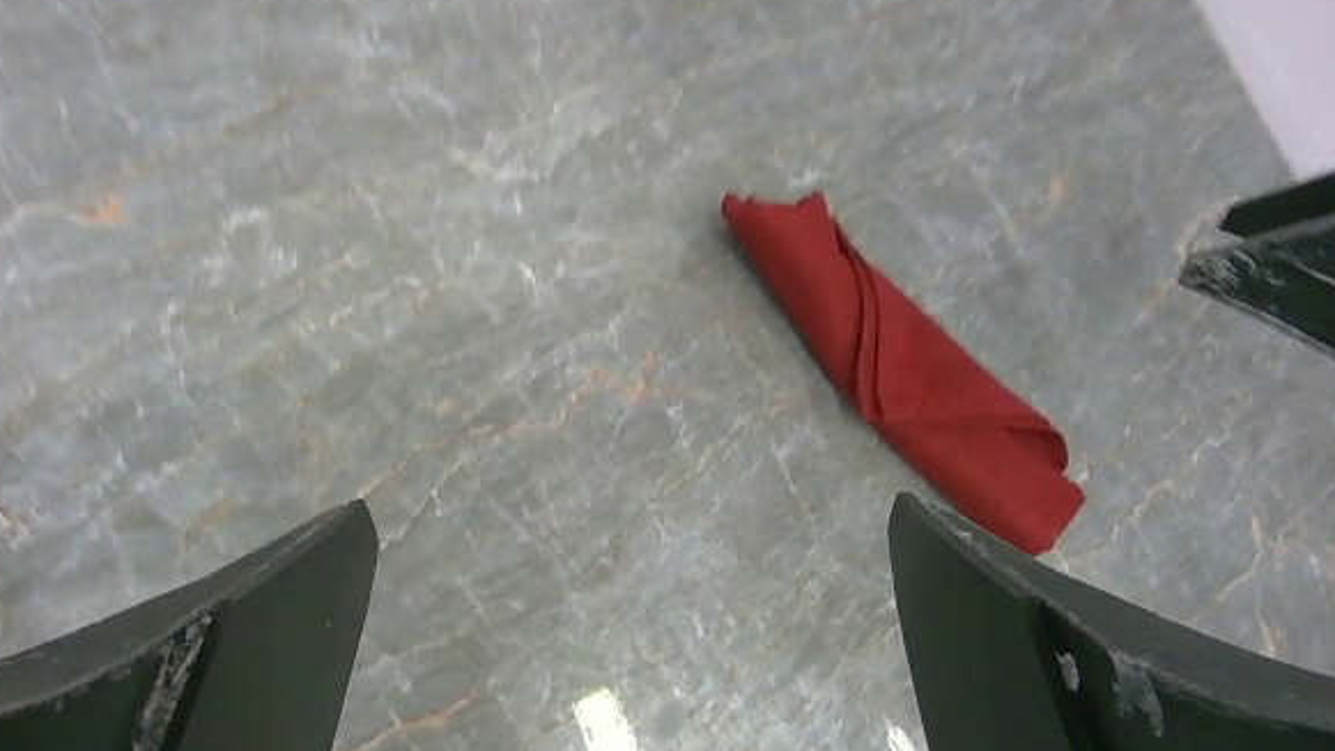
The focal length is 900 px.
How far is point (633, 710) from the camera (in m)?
0.403
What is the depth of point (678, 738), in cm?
40.6
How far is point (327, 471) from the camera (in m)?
0.393
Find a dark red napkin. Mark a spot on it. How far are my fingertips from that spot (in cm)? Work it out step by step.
Where the fingertips would meet: pixel (630, 522), depth: about 14.9 cm
Dark red napkin: pixel (952, 419), depth: about 47.0 cm
Forward = object depth - fingertip depth = 47.0 - 14.9 = 32.1 cm
Right of the fingertips: about 16.5 cm
Down from the fingertips: about -1.4 cm
Straight-line distance = sqrt(forward^2 + right^2 + down^2) = sqrt(32.1^2 + 16.5^2 + (-1.4)^2) = 36.1 cm
